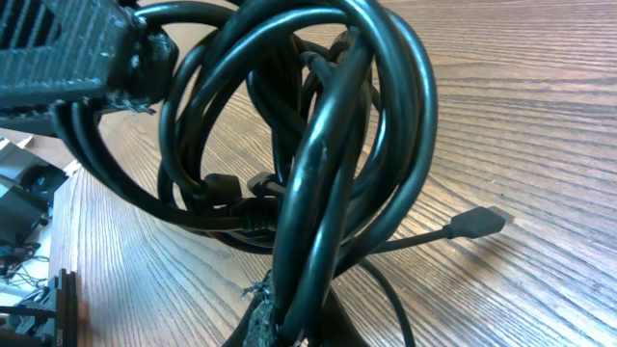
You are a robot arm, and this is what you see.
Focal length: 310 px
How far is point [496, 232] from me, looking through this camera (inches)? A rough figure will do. 8
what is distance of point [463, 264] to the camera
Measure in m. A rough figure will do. 0.20
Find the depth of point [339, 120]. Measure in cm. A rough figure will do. 6
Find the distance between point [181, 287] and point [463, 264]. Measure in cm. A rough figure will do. 27
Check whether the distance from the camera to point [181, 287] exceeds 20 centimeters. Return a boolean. True
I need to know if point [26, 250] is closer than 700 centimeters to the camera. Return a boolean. True
